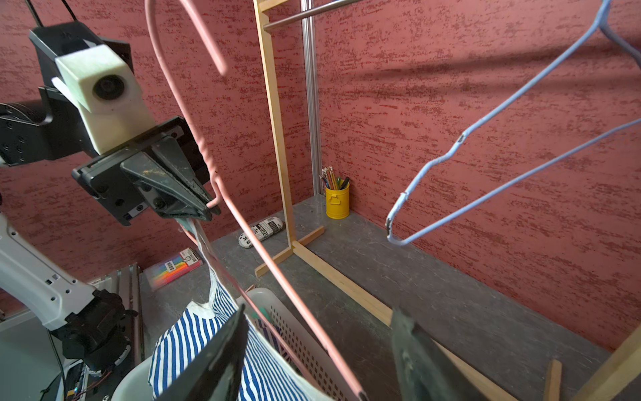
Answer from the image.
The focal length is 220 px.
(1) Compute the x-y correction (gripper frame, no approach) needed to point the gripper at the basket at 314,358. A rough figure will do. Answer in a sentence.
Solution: To aim the arm at the basket at 314,358, jog it 0 cm to the left and 29 cm down.
